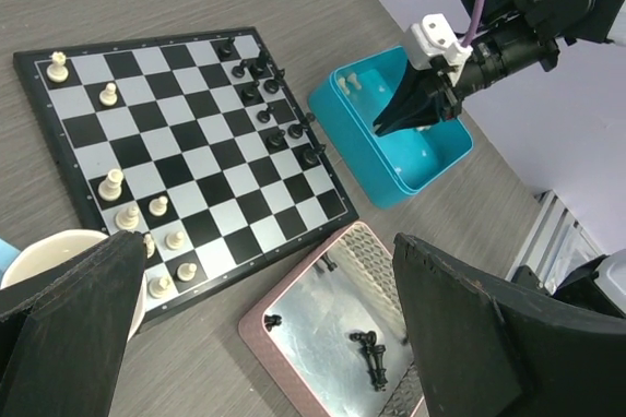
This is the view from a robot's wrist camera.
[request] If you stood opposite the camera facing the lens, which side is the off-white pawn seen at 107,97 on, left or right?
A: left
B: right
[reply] B
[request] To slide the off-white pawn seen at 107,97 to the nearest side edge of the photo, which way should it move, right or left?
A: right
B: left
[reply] B
